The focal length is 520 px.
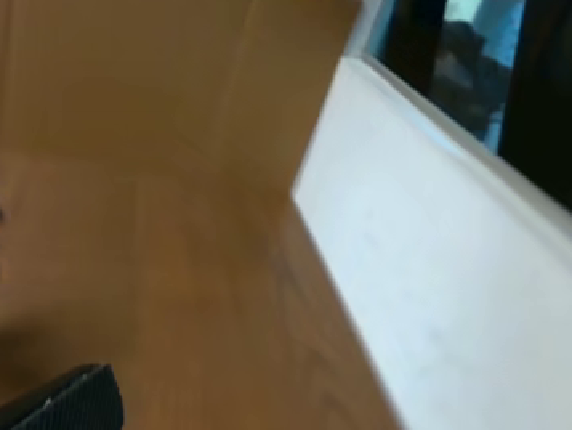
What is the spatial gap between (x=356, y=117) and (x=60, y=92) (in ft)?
1.84

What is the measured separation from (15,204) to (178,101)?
35.2cm

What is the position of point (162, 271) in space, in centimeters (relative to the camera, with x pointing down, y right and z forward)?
(9.3, -19.8, 89.7)

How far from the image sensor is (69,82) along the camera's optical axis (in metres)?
1.04

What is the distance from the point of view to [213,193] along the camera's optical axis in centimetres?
118.1

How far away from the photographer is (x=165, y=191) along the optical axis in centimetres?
112.7

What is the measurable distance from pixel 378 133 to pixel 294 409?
1.601 feet

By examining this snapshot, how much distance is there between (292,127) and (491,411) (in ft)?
2.53

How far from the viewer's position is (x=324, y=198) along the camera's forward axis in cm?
110.8

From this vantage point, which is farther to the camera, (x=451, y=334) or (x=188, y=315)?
(x=188, y=315)

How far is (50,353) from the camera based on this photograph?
696mm

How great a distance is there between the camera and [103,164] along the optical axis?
113.6cm

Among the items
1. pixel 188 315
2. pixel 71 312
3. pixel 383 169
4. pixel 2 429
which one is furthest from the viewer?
pixel 383 169

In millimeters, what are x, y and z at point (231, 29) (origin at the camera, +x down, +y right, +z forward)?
(-363, -103, 1042)

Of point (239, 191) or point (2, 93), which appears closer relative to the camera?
point (2, 93)

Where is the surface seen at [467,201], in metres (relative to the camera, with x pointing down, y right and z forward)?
(-0.018, 0.244, 0.673)

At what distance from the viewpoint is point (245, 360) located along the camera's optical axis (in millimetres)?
772

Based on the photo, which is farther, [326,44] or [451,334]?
[326,44]

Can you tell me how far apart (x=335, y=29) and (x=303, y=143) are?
264 mm

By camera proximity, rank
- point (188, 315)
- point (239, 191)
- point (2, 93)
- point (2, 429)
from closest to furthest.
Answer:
point (2, 429) → point (188, 315) → point (2, 93) → point (239, 191)

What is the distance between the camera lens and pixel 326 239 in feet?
3.54

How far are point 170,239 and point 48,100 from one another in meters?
0.36

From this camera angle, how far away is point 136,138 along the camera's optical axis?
112.4cm
